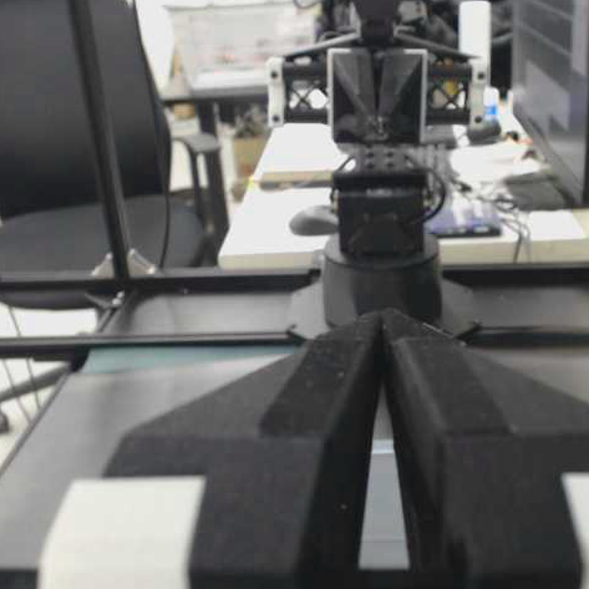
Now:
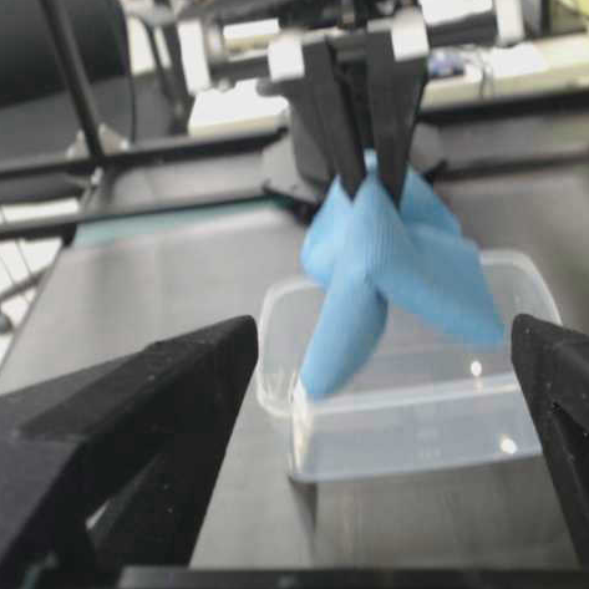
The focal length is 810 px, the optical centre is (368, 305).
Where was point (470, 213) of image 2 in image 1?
hidden
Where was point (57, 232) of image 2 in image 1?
[68, 356]
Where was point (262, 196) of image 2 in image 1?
[285, 340]
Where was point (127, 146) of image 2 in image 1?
[154, 271]
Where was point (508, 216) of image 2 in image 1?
hidden
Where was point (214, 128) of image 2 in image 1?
[246, 262]
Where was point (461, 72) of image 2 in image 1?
[497, 232]
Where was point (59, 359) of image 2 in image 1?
[46, 497]
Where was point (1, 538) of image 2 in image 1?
on the gripper
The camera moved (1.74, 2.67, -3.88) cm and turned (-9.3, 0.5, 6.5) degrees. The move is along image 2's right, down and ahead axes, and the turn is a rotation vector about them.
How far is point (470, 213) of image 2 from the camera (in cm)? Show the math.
Match in image 1: hidden, so can't triangulate
Depth by eye: about 75.3 cm
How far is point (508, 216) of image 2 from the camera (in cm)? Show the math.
Match in image 1: hidden, so can't triangulate
Depth by eye: about 74.3 cm
